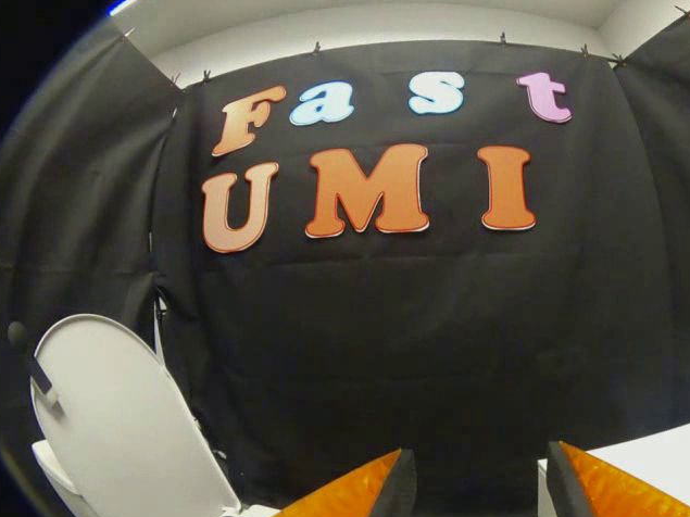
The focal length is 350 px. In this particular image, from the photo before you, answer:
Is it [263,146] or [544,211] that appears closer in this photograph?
[544,211]

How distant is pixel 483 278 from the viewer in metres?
0.907

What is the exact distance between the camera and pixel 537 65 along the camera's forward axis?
37.51 inches

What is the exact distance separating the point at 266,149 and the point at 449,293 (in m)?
0.870

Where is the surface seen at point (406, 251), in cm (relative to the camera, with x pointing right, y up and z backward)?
(17.6, 2.3, -99.0)

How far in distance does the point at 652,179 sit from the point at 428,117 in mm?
762

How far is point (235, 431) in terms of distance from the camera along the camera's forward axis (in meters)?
1.220

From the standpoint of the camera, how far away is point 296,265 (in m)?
1.102

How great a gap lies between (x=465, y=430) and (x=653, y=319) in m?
0.701

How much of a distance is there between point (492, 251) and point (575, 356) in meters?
0.431

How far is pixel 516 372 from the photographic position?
2.765ft

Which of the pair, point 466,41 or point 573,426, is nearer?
point 573,426

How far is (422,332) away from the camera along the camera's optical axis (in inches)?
37.16

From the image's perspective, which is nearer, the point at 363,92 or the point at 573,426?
the point at 573,426

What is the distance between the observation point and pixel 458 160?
978mm

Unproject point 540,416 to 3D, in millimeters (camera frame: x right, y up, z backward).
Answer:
(536, -531, -798)

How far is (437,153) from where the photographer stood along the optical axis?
100.0 centimetres

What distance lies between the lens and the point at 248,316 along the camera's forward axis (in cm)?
115.6

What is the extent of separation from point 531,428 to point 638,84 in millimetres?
1456

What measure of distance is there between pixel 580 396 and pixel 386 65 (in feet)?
4.786

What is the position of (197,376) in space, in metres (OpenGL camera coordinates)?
(-0.680, -0.513, -1.317)
